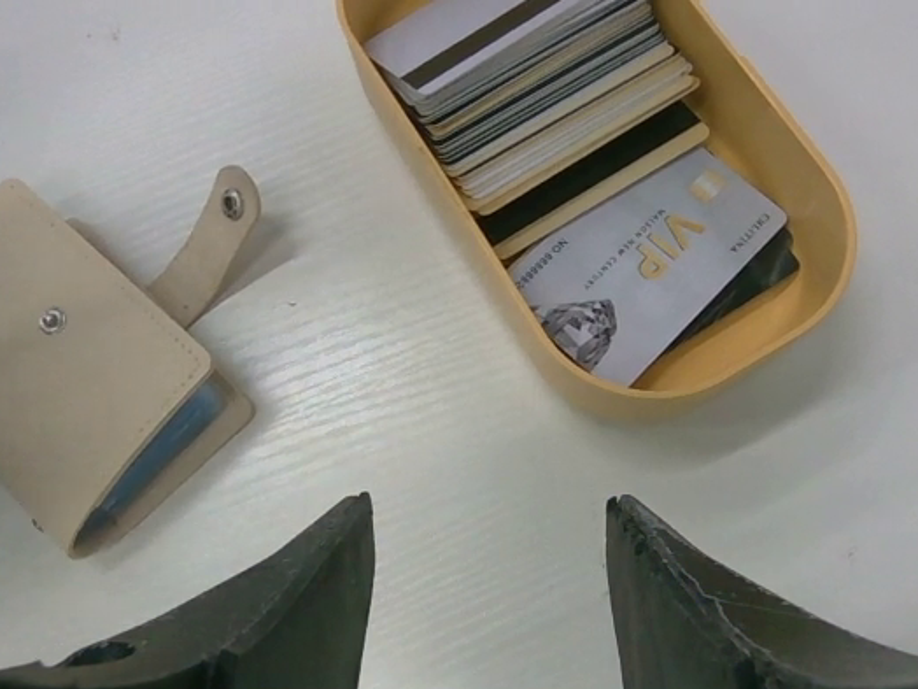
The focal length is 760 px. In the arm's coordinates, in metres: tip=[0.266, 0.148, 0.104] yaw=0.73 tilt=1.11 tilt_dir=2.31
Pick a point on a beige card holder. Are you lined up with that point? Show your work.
Beige card holder: at (48, 355)
Spot straight below the gripper: (495, 543)
Offset right in the picture ≈ -0.143 m
Offset up in the picture ≈ 0.057 m
Picture right, in the arm's axes = (cos(yaw), sin(yaw)) = (cos(0.73), sin(0.73)) = (0.745, 0.667)
Picture up, in the arm's axes = (-sin(yaw), cos(yaw)) = (-0.667, 0.745)
Move = offset right · picture right + offset up · picture up = -0.143 · (0.745, 0.667) + 0.057 · (-0.667, 0.745) = (-0.145, -0.053) m
Goal = tip + move = (0.266, 0.148) + (-0.145, -0.053) = (0.121, 0.095) m
Distance to move = √((-0.145)² + (-0.053)²) = 0.154 m
Lined up (within 0.02 m)? 0.154 ≥ 0.02, so no
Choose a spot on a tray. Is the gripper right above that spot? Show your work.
Tray: at (759, 141)
Spot straight below the gripper: (495, 543)
Offset right in the picture ≈ 0.084 m
Offset up in the picture ≈ 0.127 m
Picture right, in the arm's axes = (cos(yaw), sin(yaw)) = (cos(0.73), sin(0.73)) = (0.745, 0.667)
Picture up, in the arm's axes = (-sin(yaw), cos(yaw)) = (-0.667, 0.745)
Move = offset right · picture right + offset up · picture up = 0.084 · (0.745, 0.667) + 0.127 · (-0.667, 0.745) = (-0.022, 0.151) m
Goal = tip + move = (0.266, 0.148) + (-0.022, 0.151) = (0.244, 0.299) m
Distance to move = √((-0.022)² + 0.151²) = 0.153 m
Lined up (within 0.02 m)? 0.153 ≥ 0.02, so no
